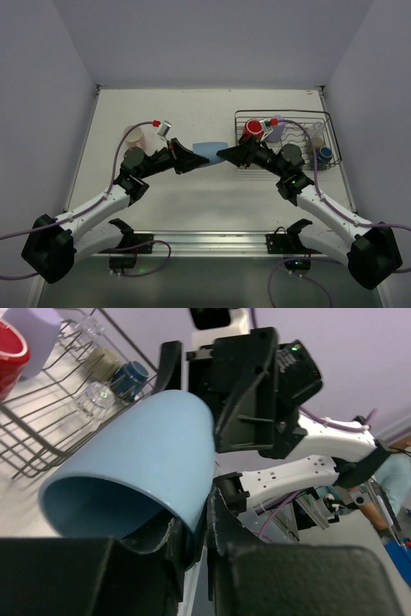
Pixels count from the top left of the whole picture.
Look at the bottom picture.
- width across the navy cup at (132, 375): 9.0 centimeters
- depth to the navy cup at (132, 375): 55.9 centimeters
